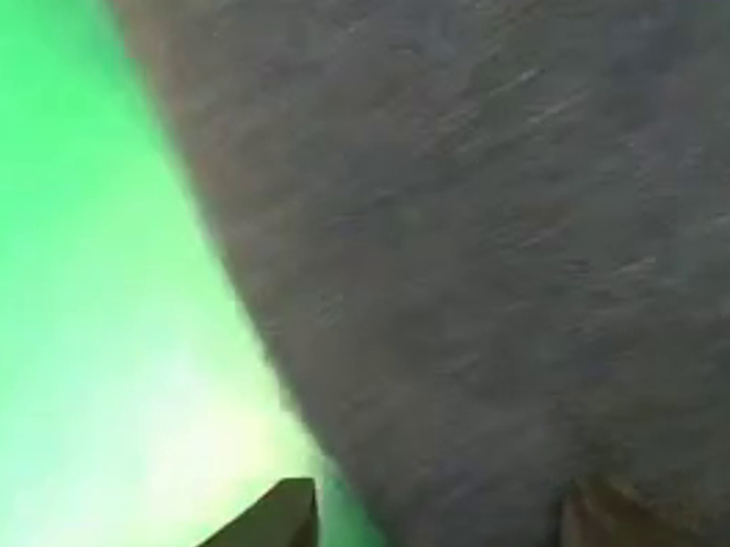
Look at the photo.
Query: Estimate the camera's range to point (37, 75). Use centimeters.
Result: 14.1 centimeters.
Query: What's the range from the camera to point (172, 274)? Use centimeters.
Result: 13.3 centimeters.
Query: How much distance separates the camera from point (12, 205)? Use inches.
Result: 5.4 inches.
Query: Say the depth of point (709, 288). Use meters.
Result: 0.113 meters.
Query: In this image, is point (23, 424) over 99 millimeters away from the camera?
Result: Yes.
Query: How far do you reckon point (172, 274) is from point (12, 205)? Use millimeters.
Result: 27 millimeters.
